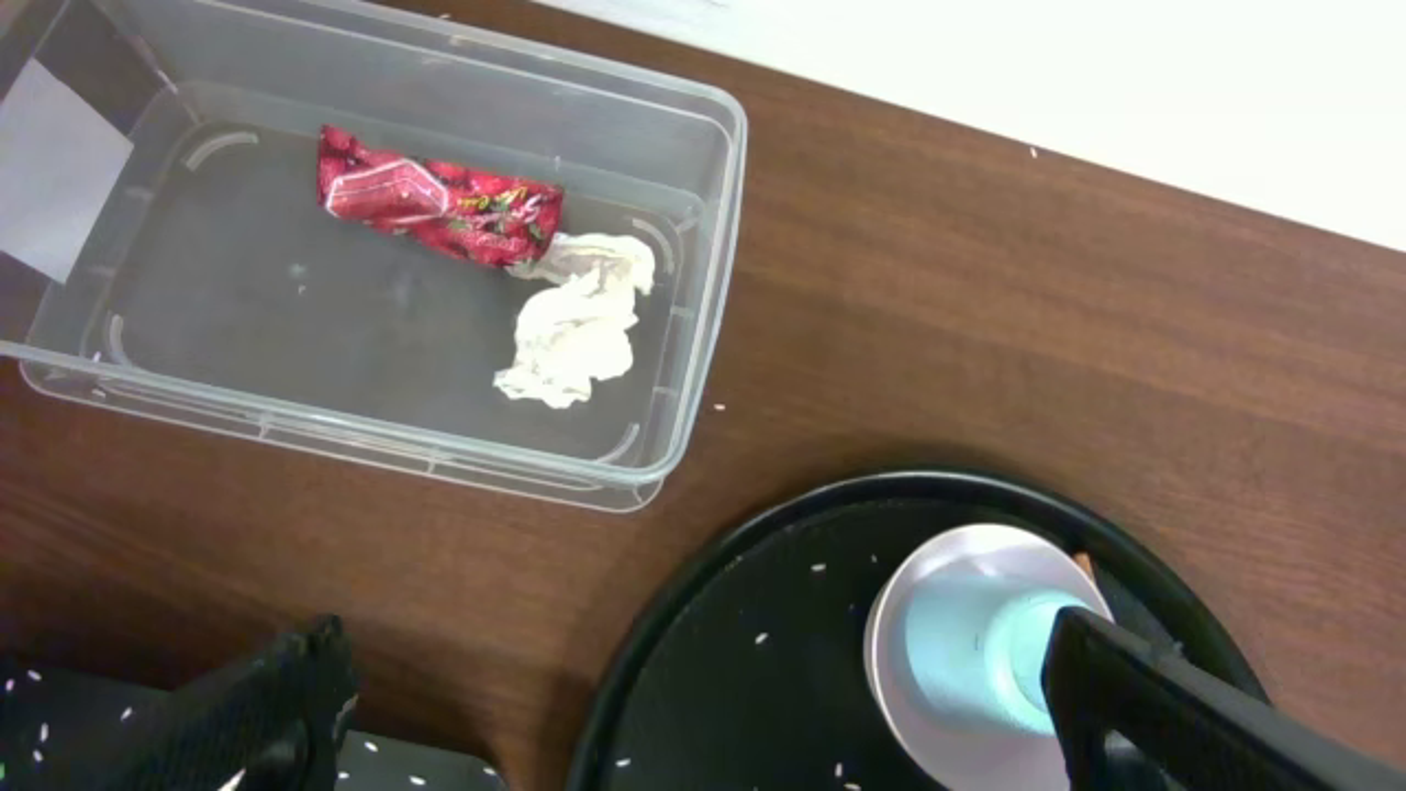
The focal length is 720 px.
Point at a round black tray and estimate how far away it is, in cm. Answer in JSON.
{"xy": [734, 706], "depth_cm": 34.7}
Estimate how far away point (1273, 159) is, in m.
0.438
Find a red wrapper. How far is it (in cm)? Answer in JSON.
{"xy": [480, 216], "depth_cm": 38.1}
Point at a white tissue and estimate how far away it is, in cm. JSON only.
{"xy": [578, 315], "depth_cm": 36.3}
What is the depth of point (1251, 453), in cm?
42.8
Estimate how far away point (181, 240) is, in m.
0.382
